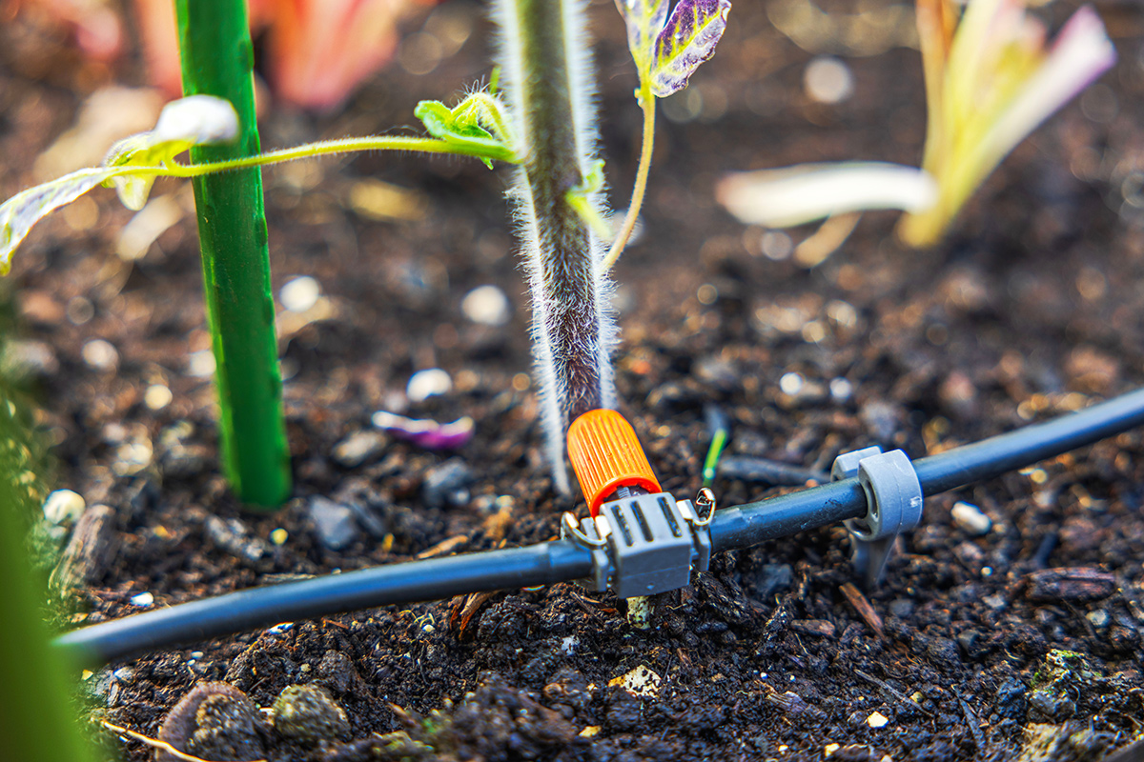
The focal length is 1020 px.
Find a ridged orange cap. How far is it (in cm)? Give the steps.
Location: (607, 457)
Opposite edges: (583, 413), (623, 486)
Size in the image = √((623 - 583)² + (486 - 413)²) = 83 px
Actual size ≈ 1.4 cm
Depth = focal length · actual size / size in the image = 1020 · 1.4 / 83 = 17.2 cm
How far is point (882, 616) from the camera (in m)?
0.189
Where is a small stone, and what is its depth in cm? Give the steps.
Location: (309, 715)
Opposite edges: (275, 703), (349, 731)
Size in the image = √((349 - 275)² + (731 - 703)²) = 79 px
Actual size ≈ 1.3 cm
Depth = focal length · actual size / size in the image = 1020 · 1.3 / 79 = 16.8 cm
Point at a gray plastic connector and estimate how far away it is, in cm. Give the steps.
Location: (644, 544)
Opposite edges: (565, 537), (709, 540)
Size in the image = √((709 - 565)² + (540 - 537)²) = 144 px
Actual size ≈ 2.2 cm
Depth = focal length · actual size / size in the image = 1020 · 2.2 / 144 = 15.6 cm
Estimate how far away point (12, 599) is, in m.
0.121
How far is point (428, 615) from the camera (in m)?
0.183
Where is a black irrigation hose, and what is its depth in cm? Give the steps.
Location: (330, 595)
Opposite edges: (55, 641), (590, 554)
Size in the image = √((590 - 55)² + (641 - 554)²) = 542 px
Actual size ≈ 8.3 cm
Depth = focal length · actual size / size in the image = 1020 · 8.3 / 542 = 15.6 cm
